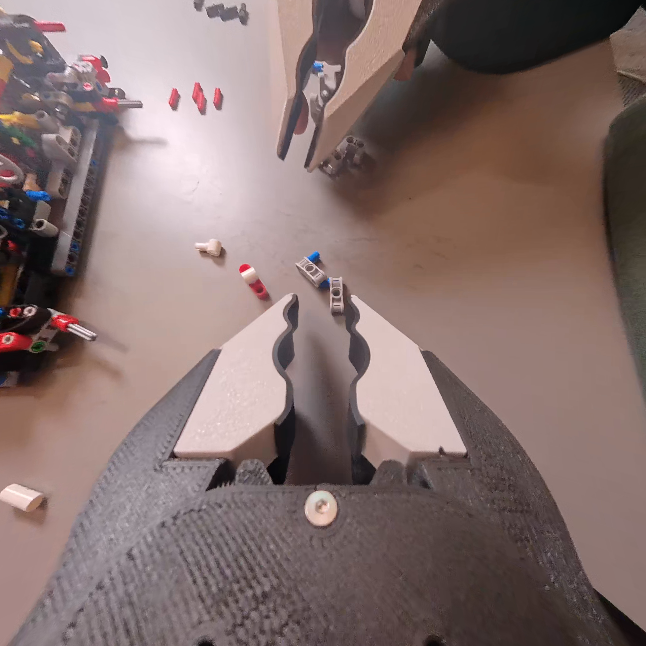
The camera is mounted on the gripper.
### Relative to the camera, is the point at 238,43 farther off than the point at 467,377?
yes

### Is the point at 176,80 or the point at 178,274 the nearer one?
point at 178,274

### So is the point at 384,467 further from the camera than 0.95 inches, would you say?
yes

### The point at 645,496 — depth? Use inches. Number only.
5.6

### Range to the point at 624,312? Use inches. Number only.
6.6

